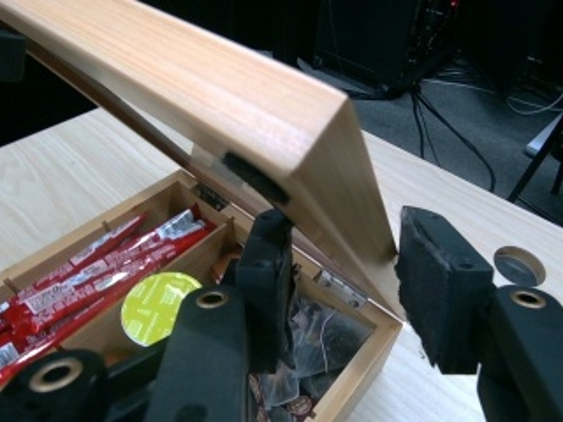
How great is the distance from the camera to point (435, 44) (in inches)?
70.81

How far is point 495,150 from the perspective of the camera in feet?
4.873

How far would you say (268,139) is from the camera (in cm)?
5.0

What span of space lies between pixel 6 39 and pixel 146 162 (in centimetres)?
28.6

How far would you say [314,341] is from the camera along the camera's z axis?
24.3 cm

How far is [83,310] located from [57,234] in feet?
0.579

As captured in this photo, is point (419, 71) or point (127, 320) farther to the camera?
point (419, 71)

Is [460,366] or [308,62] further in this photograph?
[308,62]

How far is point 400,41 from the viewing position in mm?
1536

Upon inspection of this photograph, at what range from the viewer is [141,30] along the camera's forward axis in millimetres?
64

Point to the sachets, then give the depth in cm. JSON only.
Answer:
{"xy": [53, 291], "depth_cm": 25.7}

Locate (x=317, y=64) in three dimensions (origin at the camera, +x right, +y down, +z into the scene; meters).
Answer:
(0.174, -0.697, 1.802)

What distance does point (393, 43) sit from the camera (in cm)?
155.8

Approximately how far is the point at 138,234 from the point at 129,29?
10.51 inches

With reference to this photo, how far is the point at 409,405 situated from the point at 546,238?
24.5 cm

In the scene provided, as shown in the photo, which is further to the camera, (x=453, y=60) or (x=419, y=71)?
(x=453, y=60)

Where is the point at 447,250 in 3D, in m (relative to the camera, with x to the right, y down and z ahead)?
(0.033, 0.008, 0.074)

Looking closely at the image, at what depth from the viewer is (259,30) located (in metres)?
1.654
